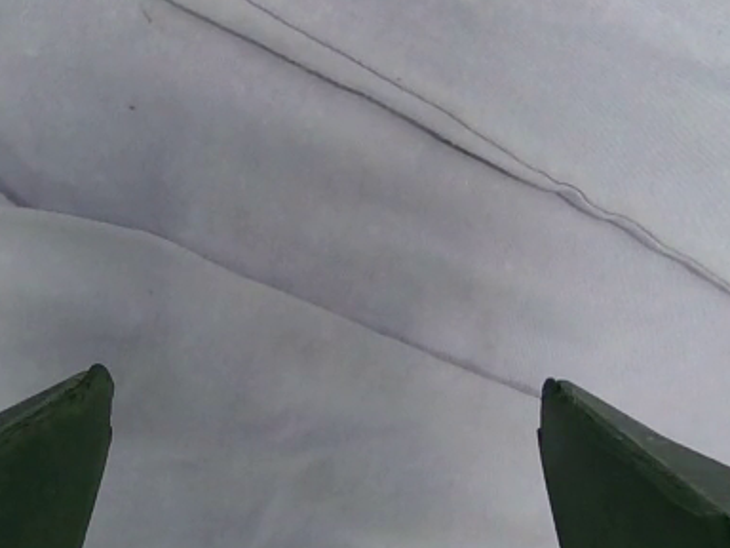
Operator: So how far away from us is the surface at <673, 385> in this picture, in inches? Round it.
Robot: ~11 inches
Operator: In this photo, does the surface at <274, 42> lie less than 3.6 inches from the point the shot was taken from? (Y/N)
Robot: N
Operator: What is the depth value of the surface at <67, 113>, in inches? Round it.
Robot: ~7 inches
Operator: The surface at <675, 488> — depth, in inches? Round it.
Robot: ~3 inches
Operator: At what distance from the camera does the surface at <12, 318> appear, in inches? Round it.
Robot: ~7 inches
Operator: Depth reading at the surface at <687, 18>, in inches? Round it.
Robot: ~10 inches
